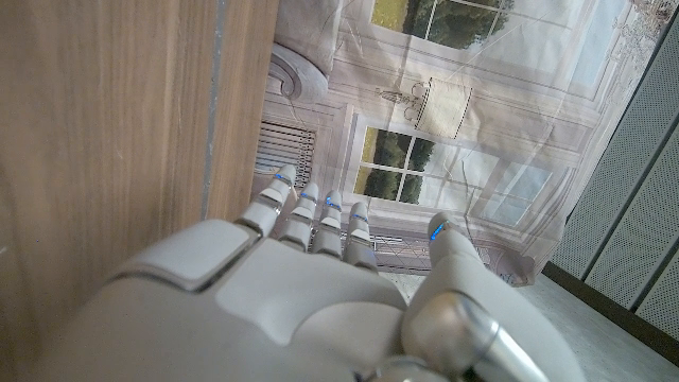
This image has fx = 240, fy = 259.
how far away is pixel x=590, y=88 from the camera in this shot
Maybe 54.6 cm.
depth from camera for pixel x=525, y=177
62.2 cm.
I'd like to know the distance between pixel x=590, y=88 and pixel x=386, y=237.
About 57.5 cm.
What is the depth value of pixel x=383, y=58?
Looks like 51.9 cm.
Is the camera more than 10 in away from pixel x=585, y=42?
yep
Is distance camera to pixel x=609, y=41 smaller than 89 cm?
yep
